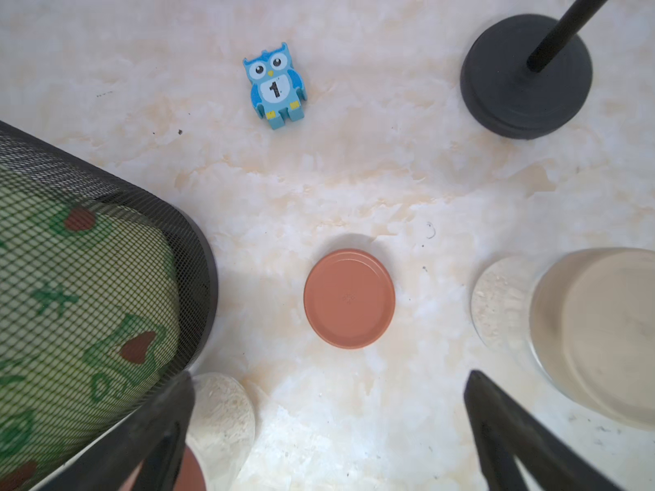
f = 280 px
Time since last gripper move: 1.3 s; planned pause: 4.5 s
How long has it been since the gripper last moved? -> It has been 1.3 s since the gripper last moved.
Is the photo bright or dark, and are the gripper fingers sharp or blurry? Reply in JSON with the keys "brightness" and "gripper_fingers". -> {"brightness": "bright", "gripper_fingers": "blurry"}
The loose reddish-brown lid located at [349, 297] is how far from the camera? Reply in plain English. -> About 240 millimetres.
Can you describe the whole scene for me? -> Several small household items sit on a pale, marbled surface, seen from above. A reddish-brown lid lies near the middle, with a blue owl toy above it, a black mesh container holding green patterned fabric on the left, and a clear jar with a beige lid on the right. A round black base with a pole stands at the top right, and dark gripper fingers show at the bottom edge.
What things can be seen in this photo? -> There is a blue owl toy, a loose reddish-brown lid, a clear jar with a beige lid, a jar with a reddish-brown lid, a black mesh container with green patterned fabric, a round black base with a pole, and two dark gripper fingers.
